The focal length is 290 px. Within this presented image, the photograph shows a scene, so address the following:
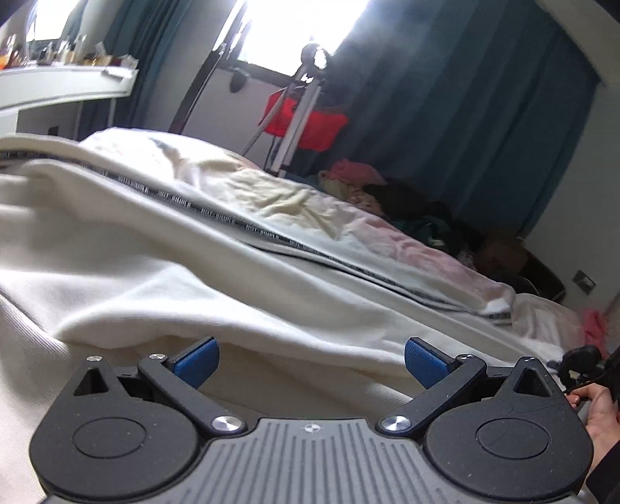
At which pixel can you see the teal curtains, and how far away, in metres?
[465,97], 1.299 metres

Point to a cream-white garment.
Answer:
(163, 264)

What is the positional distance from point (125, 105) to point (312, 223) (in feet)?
5.261

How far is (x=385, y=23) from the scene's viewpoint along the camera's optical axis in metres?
1.153

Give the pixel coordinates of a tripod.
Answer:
(298, 113)

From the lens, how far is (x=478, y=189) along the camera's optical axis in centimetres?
153.0

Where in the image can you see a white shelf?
[58,85]

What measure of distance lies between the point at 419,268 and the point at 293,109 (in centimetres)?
87.8

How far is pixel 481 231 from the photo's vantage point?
5.321 ft

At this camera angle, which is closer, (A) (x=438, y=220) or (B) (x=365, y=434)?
(B) (x=365, y=434)

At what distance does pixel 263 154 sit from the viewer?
121.1 cm

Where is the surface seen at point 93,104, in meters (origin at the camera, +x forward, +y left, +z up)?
(1.153, 1.339, 0.977)

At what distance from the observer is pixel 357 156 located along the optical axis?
5.071 ft

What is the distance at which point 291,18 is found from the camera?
1.263m

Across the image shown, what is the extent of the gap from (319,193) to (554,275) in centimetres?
167.4

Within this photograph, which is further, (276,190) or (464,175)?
(464,175)

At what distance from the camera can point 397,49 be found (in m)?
1.226

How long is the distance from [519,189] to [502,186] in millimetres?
146

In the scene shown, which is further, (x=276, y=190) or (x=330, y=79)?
(x=330, y=79)

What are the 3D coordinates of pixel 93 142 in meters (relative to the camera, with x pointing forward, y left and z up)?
(0.347, 0.374, 0.208)

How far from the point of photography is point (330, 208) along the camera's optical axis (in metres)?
0.557
